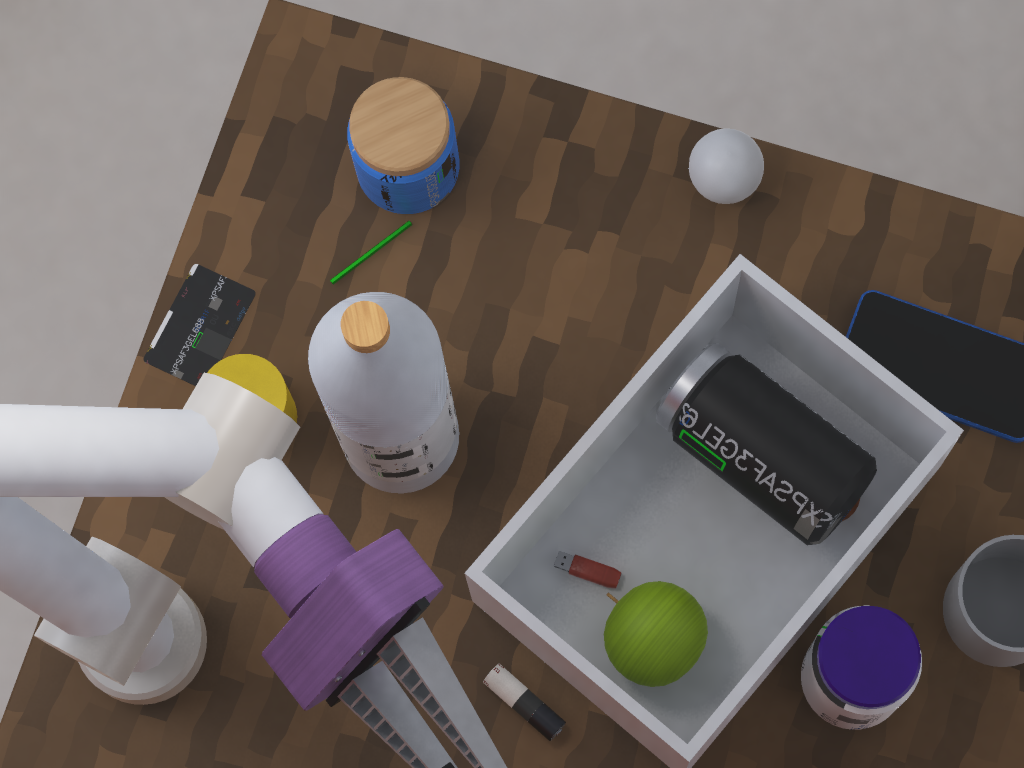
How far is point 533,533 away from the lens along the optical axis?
5.843ft

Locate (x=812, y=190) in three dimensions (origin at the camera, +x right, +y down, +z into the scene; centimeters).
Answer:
(23.0, -14.8, 189.0)

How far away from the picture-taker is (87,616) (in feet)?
5.280

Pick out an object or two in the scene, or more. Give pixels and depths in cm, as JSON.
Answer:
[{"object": "USB stick", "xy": [588, 569], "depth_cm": 181.0}, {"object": "jar", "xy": [766, 443], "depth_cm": 172.0}]

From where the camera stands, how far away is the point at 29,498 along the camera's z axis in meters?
2.618

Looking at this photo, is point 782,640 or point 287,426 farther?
point 782,640

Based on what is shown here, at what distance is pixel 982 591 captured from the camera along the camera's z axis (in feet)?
5.925

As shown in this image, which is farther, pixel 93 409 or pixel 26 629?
pixel 26 629

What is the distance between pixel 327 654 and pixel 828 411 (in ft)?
1.667

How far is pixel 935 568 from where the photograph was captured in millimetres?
1815

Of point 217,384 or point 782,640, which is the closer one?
point 217,384

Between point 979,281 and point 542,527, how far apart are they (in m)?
0.384

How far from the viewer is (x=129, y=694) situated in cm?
177.5

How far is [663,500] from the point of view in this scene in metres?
1.831

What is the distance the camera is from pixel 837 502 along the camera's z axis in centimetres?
170.8

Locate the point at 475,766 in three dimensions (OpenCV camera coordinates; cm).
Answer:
(-2.2, 23.0, 148.5)

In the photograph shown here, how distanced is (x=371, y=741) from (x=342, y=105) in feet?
1.615

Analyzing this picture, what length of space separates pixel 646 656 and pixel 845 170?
1.380ft
